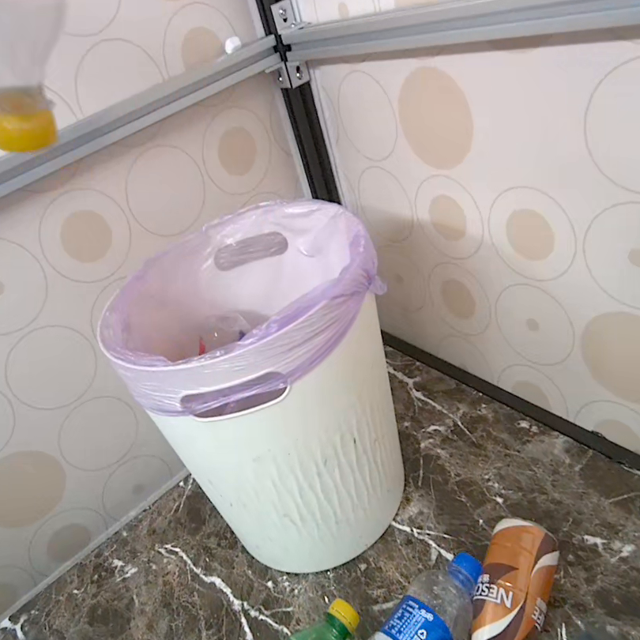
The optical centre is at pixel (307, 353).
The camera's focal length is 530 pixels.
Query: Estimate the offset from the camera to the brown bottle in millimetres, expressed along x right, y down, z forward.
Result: (166, 191, 443)
